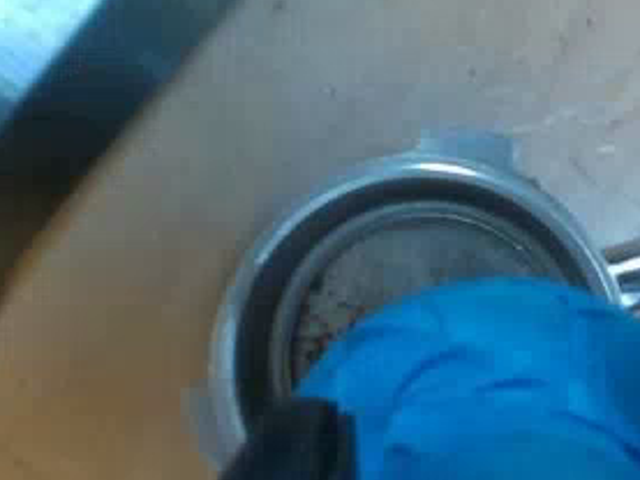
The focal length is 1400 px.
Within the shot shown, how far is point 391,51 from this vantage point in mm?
243

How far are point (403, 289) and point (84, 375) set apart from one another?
0.06m

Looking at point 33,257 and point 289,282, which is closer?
point 289,282

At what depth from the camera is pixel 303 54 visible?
0.800 feet

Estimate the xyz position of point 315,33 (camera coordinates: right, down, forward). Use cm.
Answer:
(-0.1, -3.6, 24.4)

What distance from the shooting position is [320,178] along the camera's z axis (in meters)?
0.24

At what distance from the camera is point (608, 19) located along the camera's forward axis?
0.24 m

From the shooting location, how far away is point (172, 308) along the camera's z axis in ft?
0.79

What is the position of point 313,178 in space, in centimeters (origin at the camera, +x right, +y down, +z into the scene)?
(-0.1, -1.1, 24.2)

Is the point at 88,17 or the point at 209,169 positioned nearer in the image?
the point at 88,17

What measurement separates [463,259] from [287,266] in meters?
0.03

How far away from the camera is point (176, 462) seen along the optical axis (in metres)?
0.24

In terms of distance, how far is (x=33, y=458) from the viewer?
0.790 feet

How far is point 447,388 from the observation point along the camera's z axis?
0.423 feet

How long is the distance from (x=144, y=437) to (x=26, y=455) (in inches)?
0.76

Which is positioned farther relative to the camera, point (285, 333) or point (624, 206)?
point (624, 206)
